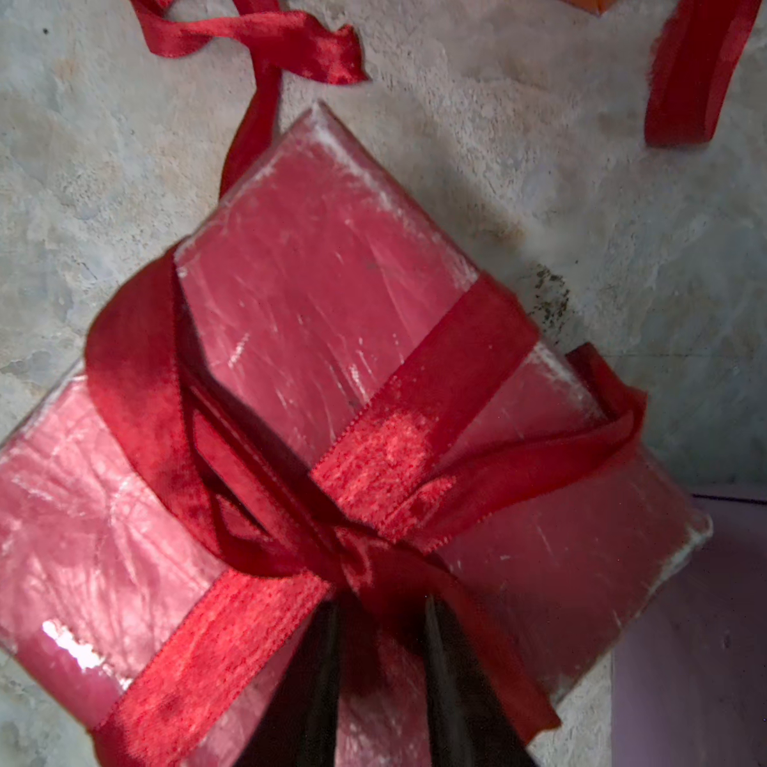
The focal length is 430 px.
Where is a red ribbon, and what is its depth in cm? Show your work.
Position in the image: (704, 36)
Endpoints: (655, 54), (729, 81)
Size in the image = √((729 - 655)² + (81 - 54)²) = 79 px
Actual size ≈ 3.0 cm
Depth = focal length × actual size / size in the image = 430 × 3.0 / 79 = 16.3 cm
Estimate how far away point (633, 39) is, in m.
0.175
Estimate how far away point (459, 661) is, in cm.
7.5
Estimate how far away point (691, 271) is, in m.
0.180
